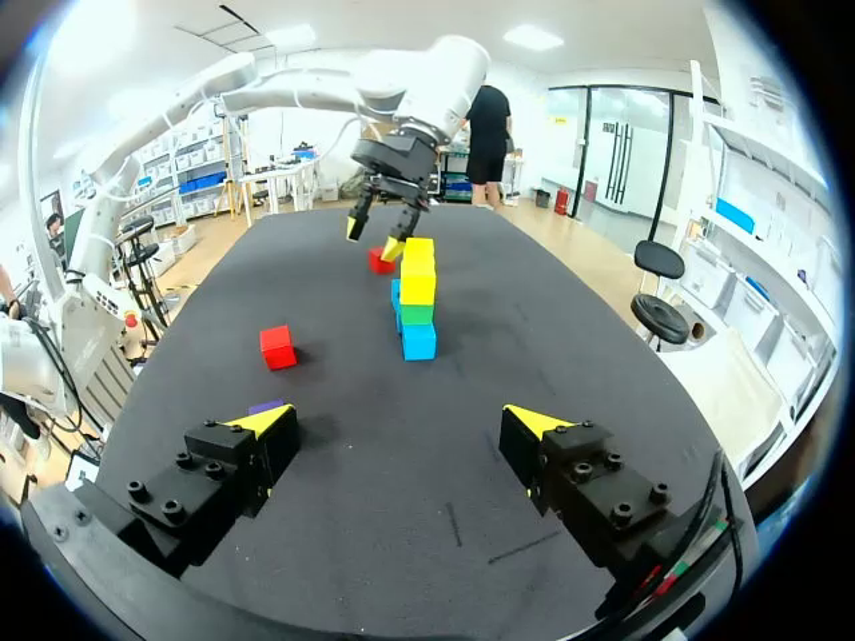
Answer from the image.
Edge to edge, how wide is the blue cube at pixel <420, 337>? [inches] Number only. 1.3
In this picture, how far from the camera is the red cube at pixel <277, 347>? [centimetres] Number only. 24.6
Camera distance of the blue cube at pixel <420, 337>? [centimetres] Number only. 27.0
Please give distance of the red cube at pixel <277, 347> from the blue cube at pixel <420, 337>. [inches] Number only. 5.4
